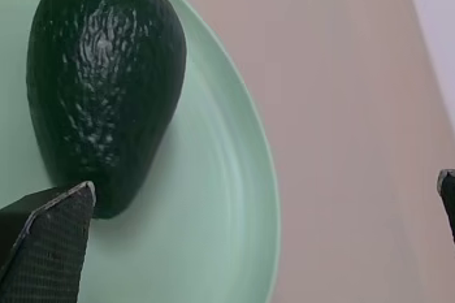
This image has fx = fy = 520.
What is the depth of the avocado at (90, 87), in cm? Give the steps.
True size ≈ 5.0 cm
Opposite edges: (27, 75), (176, 105)
Size in the image = sqrt((176 - 27)^2 + (105 - 75)^2) = 152 px
Depth = focal length * true size / size in the image = 520 * 5.0 / 152 = 17.1 cm
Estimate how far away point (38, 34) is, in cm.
16.2
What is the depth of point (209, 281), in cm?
21.8
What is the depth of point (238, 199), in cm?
24.6
